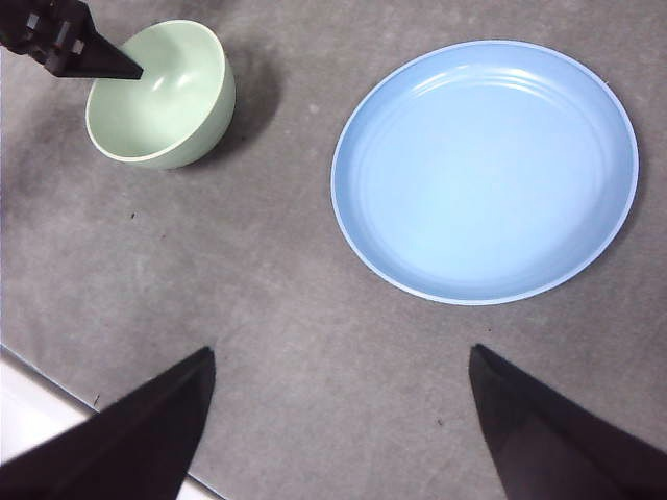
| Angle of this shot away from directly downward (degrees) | 26° |
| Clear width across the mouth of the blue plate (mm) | 184 millimetres |
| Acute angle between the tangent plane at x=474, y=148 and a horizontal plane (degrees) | 1° |
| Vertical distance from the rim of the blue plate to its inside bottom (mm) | 21 millimetres |
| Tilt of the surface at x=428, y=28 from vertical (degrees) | 90° |
